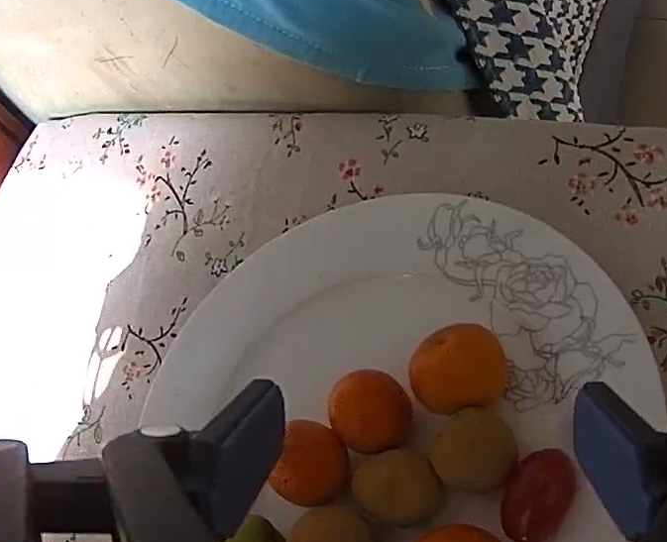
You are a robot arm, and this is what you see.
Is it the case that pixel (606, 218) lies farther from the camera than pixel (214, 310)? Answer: No.
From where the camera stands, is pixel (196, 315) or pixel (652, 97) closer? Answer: Pixel (196, 315).
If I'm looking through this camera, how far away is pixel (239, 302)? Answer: Around 31.0 cm.
